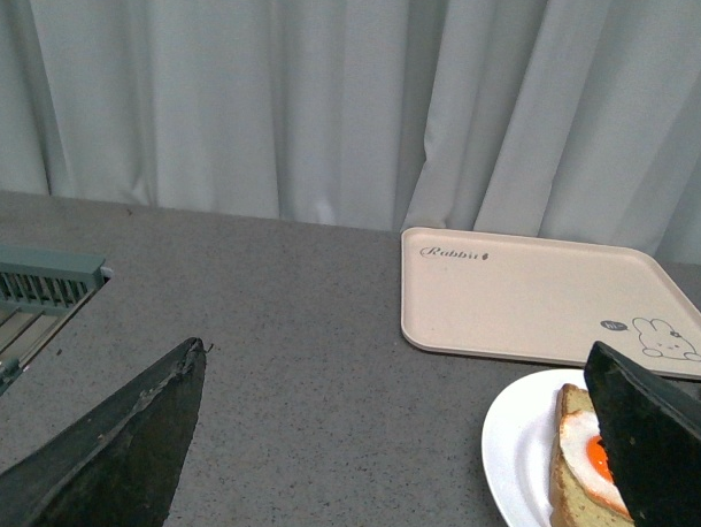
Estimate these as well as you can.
Q1. Find the distance between the spot at (x=174, y=79) and the spot at (x=136, y=478). [cm] Just the number.
A1. 66.2

Q2. which one is more distant the spot at (x=487, y=128) or the spot at (x=136, y=478)
A2. spot at (x=487, y=128)

Q3. Report the point-to-point distance between the spot at (x=113, y=495) and the spot at (x=657, y=59). [cm] Just the number.
A3. 69.3

Q4. How far is the spot at (x=657, y=59) from where the picture was taken, in cm? Just the number.
A4. 55.3

